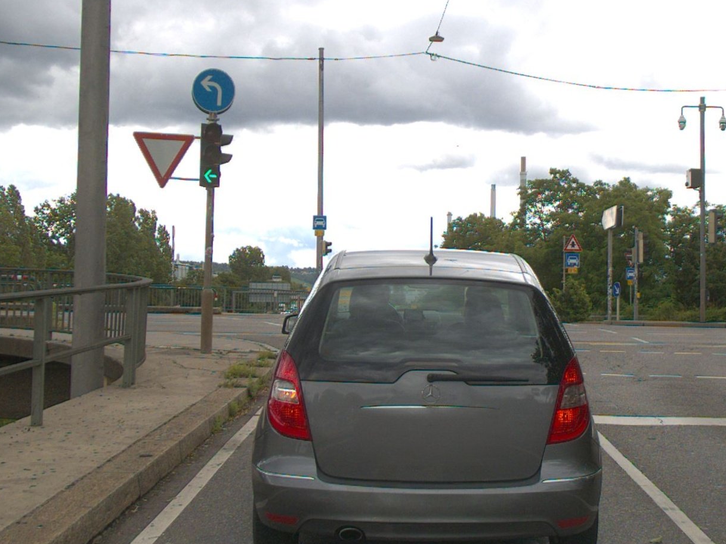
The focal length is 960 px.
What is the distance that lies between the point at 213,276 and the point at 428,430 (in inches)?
1318

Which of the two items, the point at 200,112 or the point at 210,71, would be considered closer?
the point at 210,71

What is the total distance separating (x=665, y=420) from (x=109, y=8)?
7017 millimetres

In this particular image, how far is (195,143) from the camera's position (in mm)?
13584

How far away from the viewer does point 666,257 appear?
5186 centimetres

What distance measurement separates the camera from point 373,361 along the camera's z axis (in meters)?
4.44

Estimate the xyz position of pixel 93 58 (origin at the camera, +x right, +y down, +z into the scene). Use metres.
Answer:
(-2.78, -2.12, 10.20)

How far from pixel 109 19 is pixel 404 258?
683cm

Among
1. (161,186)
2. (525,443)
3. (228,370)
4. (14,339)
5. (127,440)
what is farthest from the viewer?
(14,339)

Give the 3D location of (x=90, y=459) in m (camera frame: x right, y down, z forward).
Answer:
(-1.78, 1.18, 6.53)

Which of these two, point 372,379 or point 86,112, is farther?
point 86,112

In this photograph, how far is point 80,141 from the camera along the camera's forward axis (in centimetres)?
1010

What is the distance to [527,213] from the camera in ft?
238

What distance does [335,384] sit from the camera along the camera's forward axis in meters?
4.48

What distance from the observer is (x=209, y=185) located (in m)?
13.7

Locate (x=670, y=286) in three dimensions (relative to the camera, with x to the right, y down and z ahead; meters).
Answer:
(16.17, 0.72, 49.62)

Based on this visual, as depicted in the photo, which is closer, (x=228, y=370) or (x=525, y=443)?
(x=525, y=443)

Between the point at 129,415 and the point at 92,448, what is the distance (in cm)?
149

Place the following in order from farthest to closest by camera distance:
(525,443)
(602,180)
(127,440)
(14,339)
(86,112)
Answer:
(602,180) → (14,339) → (86,112) → (127,440) → (525,443)

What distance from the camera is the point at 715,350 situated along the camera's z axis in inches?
712

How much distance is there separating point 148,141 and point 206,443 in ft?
22.3

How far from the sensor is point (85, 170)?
10.1 meters

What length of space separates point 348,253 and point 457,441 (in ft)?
3.84
